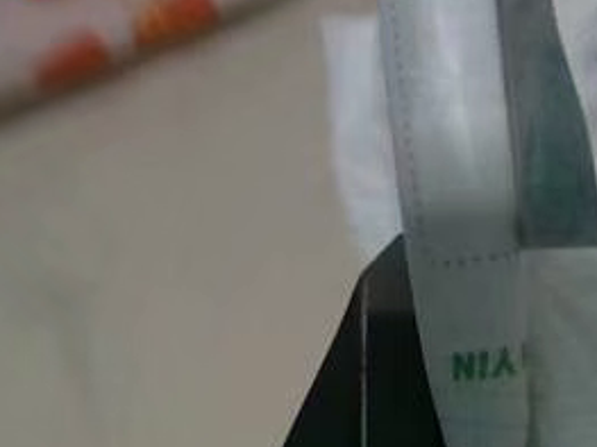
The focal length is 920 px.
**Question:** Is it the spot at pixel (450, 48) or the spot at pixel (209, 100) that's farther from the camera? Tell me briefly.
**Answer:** It's the spot at pixel (209, 100).

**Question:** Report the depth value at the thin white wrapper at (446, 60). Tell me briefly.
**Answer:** It's roughly 6.3 centimetres from the lens.

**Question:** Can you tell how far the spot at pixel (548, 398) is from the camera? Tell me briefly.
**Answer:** The depth is 6.8 centimetres.

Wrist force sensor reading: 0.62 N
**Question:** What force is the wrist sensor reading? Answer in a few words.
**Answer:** 0.62 N

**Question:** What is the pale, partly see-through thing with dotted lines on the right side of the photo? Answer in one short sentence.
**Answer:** It looks like a thin plastic wrapper or packet.

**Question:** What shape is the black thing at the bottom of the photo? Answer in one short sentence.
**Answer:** It is wide at the bottom and narrows towards the top.

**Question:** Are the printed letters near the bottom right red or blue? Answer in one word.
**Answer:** Green

